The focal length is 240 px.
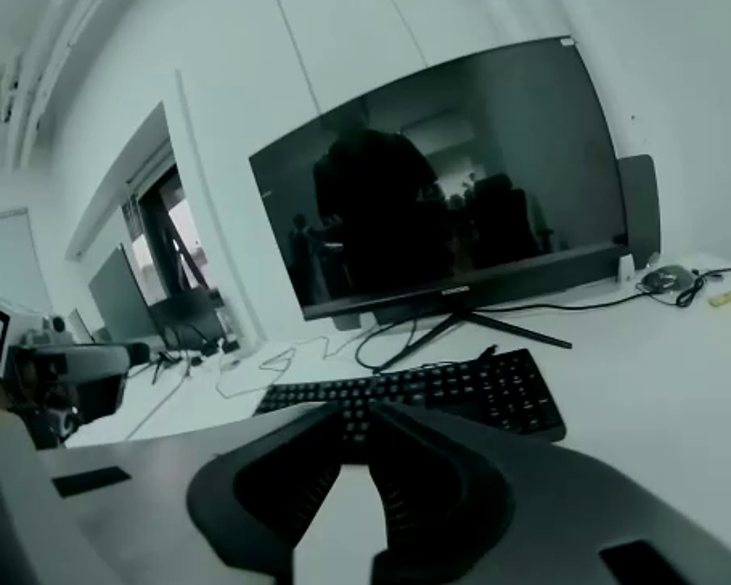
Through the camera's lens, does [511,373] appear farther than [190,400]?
No

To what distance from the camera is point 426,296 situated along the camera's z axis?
42.1 cm

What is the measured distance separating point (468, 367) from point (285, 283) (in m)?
0.593

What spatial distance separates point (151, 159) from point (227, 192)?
778mm

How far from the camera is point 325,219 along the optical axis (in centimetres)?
42.6

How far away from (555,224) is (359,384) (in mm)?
394

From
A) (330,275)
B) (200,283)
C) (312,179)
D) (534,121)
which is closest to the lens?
(534,121)

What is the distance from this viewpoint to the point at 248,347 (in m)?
0.698

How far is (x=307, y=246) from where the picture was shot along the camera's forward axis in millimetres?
454

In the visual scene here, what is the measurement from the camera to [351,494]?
0.226m

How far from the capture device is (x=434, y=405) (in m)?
0.283

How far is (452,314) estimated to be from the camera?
0.529m

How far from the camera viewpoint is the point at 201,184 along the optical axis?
696mm

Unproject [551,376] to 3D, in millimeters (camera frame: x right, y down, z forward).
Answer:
(261, 118, 288)

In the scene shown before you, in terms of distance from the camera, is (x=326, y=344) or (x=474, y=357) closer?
(x=474, y=357)

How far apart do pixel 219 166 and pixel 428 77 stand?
696mm

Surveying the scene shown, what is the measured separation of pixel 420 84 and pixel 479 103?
0.096 m

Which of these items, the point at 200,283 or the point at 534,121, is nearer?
the point at 534,121

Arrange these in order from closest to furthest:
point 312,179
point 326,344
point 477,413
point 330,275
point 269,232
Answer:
point 477,413
point 312,179
point 330,275
point 326,344
point 269,232

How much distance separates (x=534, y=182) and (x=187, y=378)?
3.243ft

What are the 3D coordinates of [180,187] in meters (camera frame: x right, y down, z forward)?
(-1.023, -0.588, 1.080)

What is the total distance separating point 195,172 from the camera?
2.240 feet

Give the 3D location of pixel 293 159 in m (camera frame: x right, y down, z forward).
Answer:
(-0.131, -0.245, 0.403)
